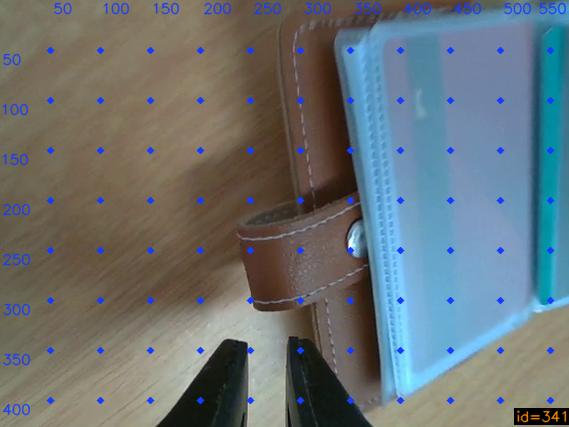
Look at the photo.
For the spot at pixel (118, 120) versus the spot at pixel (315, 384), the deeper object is the spot at pixel (118, 120).
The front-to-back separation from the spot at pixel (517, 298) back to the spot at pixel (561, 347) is 1.3 inches.
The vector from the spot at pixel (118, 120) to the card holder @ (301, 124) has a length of 1.7 inches.
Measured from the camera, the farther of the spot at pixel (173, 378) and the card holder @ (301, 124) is the spot at pixel (173, 378).
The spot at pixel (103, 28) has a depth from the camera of 3.5 inches.
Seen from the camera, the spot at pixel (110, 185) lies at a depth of 3.8 inches.
